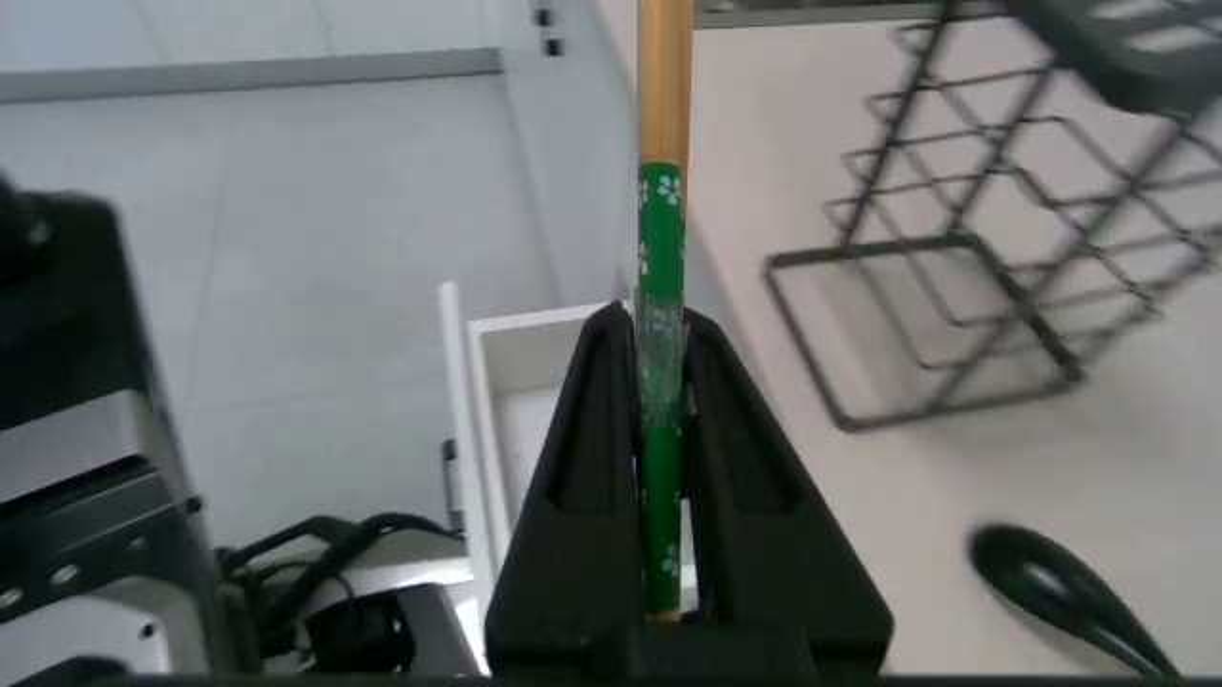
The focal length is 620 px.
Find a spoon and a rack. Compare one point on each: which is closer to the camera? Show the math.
Spoon: at (1051, 584), depth ≈ 26.6 cm
Rack: at (955, 249), depth ≈ 40.3 cm
Depths: 26.6 < 40.3
Answer: spoon
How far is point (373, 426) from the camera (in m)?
1.17
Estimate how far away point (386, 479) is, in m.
1.11
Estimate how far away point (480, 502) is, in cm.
55.9
